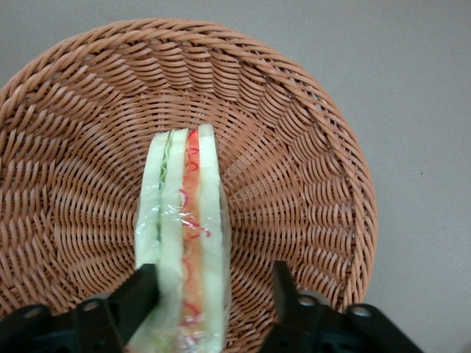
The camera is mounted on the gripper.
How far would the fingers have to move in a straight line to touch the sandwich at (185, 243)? 2.4 centimetres
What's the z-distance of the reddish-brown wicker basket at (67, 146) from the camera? 23.1 centimetres
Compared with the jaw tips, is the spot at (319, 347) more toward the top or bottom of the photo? Bottom
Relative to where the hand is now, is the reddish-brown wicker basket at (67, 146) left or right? Left
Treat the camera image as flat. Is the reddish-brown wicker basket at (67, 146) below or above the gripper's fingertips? Above
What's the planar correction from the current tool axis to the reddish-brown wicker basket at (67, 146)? 12.6 centimetres to the left; 6.8 centimetres up
